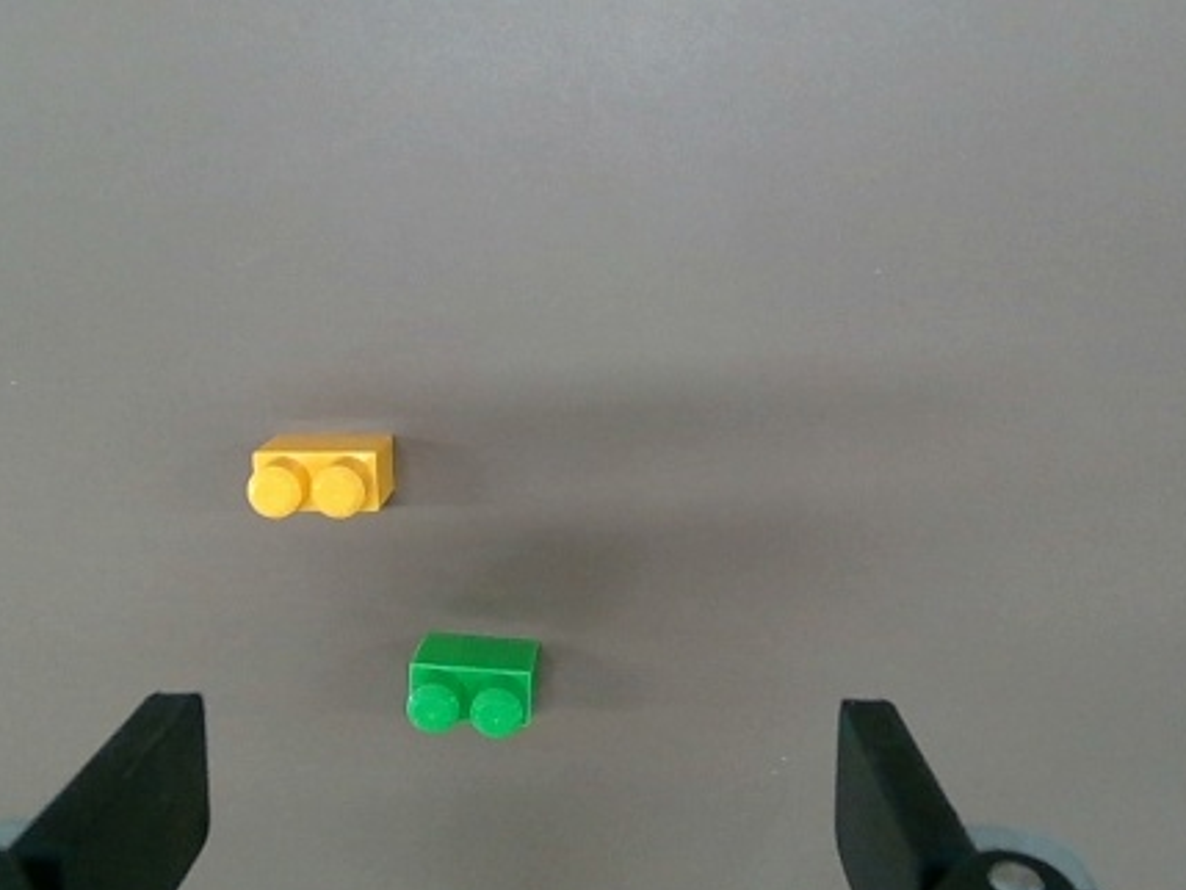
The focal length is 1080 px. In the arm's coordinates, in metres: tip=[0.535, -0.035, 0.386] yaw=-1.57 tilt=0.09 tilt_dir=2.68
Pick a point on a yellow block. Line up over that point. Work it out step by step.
Yellow block: pixel (330, 474)
Where the gripper would land: (606, 308)
Error right in the image ≈ -0.133 m
Error up in the image ≈ -0.070 m
Image right, in the arm's axes = (cos(yaw), sin(yaw)) = (cos(-1.57), sin(-1.57)) = (0.001, -1.000)
Image up, in the arm's axes = (-sin(yaw), cos(yaw)) = (1.000, 0.001)
Move = error right × image right + error up × image up = -0.133 × (0.001, -1.000) + (-0.070) × (1.000, 0.001) = (-0.070, 0.133) m
Goal = tip + move = (0.535, -0.035) + (-0.070, 0.133) = (0.465, 0.098) m
Length of the move = √((-0.070)² + 0.133²) = 0.150 m
Lined up already (within 0.02 m)? 0.150 ≥ 0.02, so no
